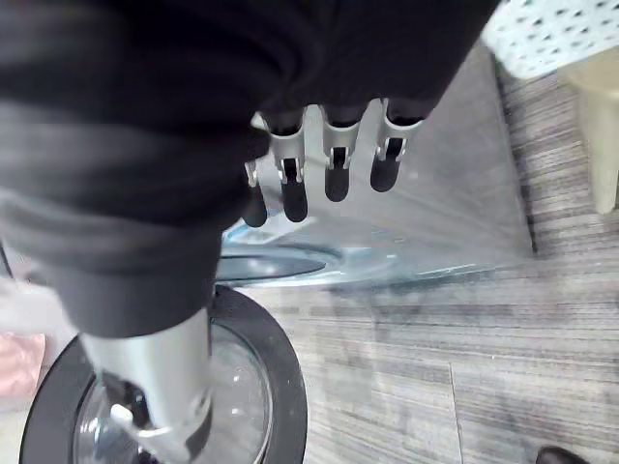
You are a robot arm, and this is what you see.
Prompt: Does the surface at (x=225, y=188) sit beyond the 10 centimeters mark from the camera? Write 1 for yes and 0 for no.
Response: 0

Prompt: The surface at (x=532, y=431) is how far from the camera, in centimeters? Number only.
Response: 48.5

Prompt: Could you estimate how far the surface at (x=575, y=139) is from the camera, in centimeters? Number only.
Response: 45.8

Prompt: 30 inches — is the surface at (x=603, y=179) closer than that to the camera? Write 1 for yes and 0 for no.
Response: 1

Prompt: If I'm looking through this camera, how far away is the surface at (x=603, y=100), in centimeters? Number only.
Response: 19.8

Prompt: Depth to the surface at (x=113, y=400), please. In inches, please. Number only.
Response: 3.4

